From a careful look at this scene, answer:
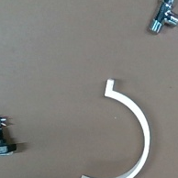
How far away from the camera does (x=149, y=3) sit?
1.765 feet

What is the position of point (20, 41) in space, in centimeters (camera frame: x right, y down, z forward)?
(-10.4, -7.3, 58.3)

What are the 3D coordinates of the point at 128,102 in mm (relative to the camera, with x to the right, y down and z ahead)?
(62, 21, 549)

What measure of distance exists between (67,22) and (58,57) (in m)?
0.06

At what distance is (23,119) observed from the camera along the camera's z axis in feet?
1.96

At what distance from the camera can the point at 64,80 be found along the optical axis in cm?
57.7

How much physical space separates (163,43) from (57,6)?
173mm

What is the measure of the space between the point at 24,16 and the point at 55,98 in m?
0.14

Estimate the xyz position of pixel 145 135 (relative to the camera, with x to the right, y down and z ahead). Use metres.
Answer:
(0.088, 0.072, 0.549)

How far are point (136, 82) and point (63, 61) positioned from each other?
11.9 cm

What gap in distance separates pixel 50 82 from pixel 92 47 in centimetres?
8.6

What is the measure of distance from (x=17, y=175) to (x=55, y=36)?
23.9cm

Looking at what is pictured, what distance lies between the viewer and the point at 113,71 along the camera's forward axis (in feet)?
1.84

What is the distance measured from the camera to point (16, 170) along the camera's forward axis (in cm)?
61.1

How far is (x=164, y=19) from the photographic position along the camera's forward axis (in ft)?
1.72

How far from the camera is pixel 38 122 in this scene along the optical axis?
0.59 metres

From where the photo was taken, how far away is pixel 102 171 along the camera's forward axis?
1.916 ft

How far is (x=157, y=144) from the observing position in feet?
1.84
